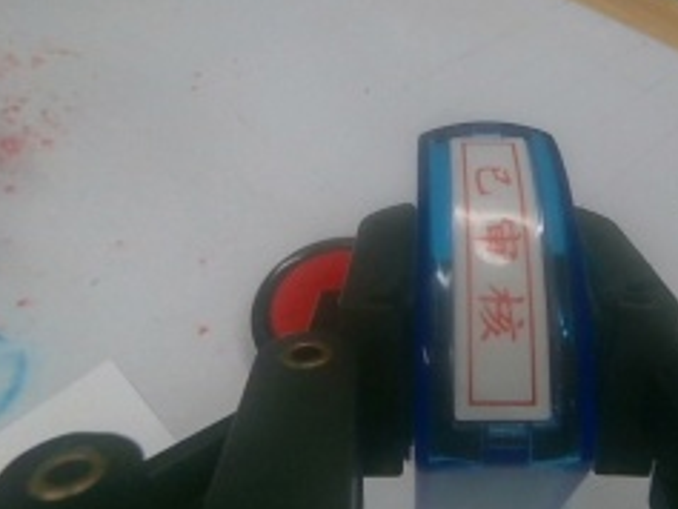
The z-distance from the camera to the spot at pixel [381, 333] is 0.077 metres.
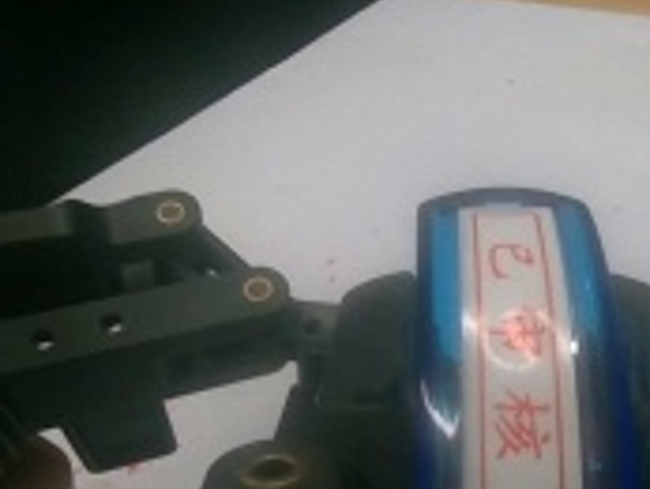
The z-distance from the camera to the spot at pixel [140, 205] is 0.133 metres.
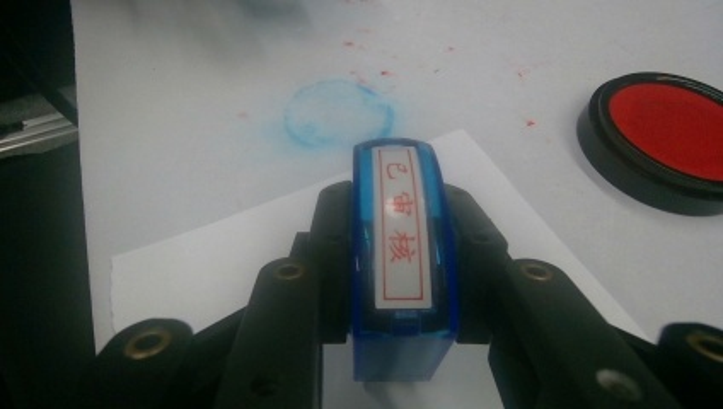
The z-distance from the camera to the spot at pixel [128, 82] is 0.175 metres.
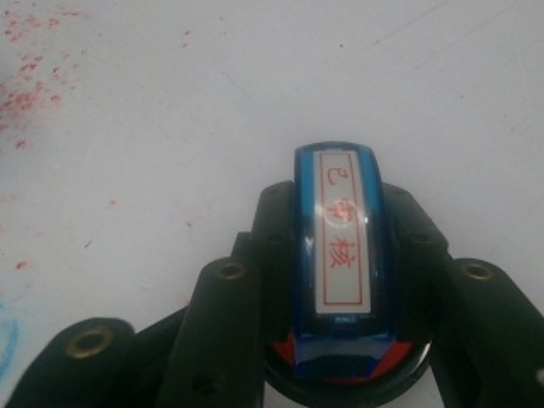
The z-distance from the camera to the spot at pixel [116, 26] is 0.238 metres.
